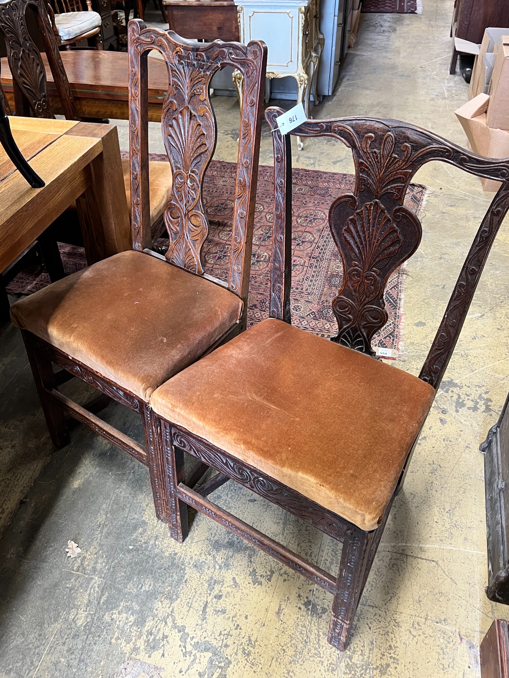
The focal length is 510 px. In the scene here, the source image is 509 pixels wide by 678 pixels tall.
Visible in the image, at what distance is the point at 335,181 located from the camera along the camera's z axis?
9.40 ft

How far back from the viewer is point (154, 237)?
174 centimetres

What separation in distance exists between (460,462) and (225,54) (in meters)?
1.28

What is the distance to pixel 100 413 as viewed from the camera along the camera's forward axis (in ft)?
5.54

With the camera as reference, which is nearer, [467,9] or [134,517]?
[134,517]

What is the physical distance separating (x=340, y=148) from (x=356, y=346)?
2.35 m

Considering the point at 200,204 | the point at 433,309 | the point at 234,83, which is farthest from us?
the point at 234,83

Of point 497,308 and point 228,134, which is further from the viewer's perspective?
point 228,134

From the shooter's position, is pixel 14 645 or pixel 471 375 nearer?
pixel 14 645

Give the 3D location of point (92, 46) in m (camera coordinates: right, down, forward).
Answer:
(-1.48, -2.66, 4.65)

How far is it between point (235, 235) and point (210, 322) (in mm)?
224

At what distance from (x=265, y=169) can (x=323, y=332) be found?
1.41 metres

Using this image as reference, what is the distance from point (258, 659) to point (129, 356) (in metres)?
0.74

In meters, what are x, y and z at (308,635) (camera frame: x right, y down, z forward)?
(0.12, 0.68, 1.18)

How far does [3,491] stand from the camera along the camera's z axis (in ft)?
4.87

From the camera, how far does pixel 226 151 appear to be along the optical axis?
320 centimetres

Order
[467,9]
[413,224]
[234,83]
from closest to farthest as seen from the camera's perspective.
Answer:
[413,224] → [234,83] → [467,9]

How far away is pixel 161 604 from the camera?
1236 mm

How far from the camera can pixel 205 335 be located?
124cm

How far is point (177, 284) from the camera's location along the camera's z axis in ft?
4.45

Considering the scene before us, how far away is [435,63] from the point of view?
4.53 meters

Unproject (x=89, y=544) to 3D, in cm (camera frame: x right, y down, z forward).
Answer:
(-44, 54, 135)

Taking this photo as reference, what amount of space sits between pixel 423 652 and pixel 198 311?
36.9 inches
